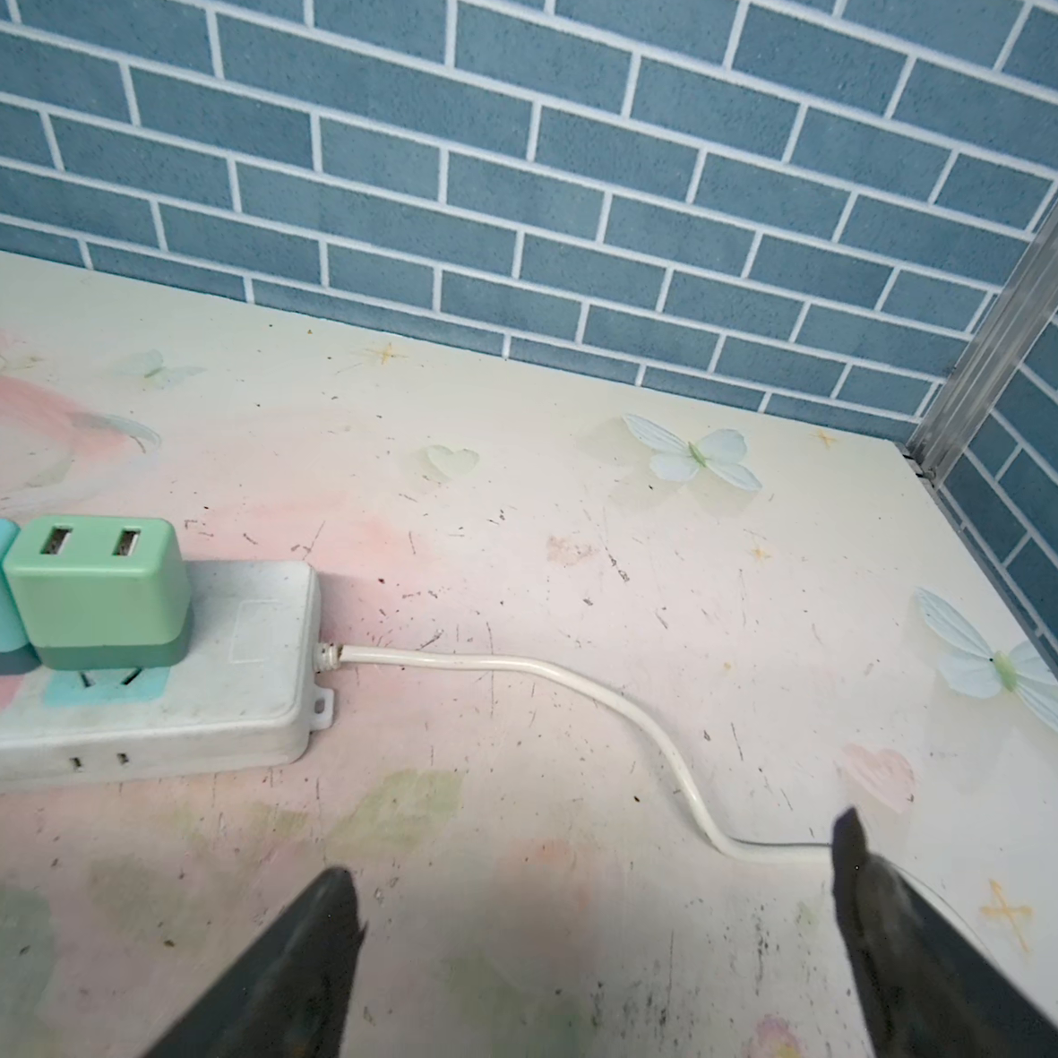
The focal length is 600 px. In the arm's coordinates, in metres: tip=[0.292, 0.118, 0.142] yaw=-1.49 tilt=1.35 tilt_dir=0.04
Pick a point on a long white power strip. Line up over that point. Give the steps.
Long white power strip: pixel (239, 692)
Going straight down, the gripper lands: below the picture
Error right in the picture ≈ -0.108 m
Error up in the picture ≈ 0.096 m
Picture right, in the arm's axes = (cos(yaw), sin(yaw)) = (cos(-1.49), sin(-1.49)) = (0.081, -0.997)
Picture up, in the arm's axes = (-sin(yaw), cos(yaw)) = (0.997, 0.081)
Move = error right × picture right + error up × picture up = -0.108 × (0.081, -0.997) + 0.096 × (0.997, 0.081) = (0.087, 0.115) m
New position = tip + move = (0.292, 0.118) + (0.087, 0.115) = (0.379, 0.233) m
Distance to move = √(0.087² + 0.115²) = 0.144 m
Already lined up (within 0.02 m)? 0.144 ≥ 0.02, so no
